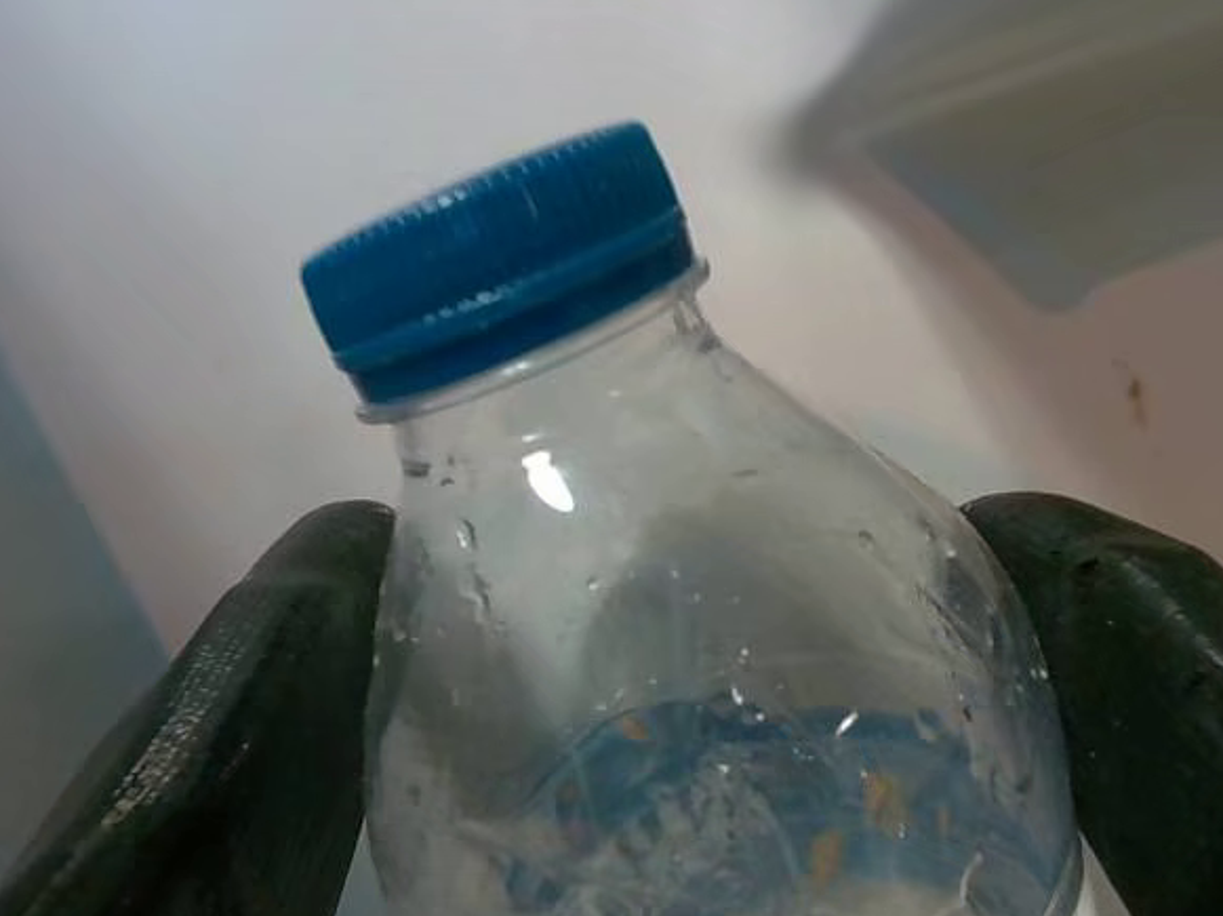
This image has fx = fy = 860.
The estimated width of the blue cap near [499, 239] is 0.013 m.
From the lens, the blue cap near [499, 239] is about 0.061 m away.
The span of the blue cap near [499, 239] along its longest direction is 0.030 m.
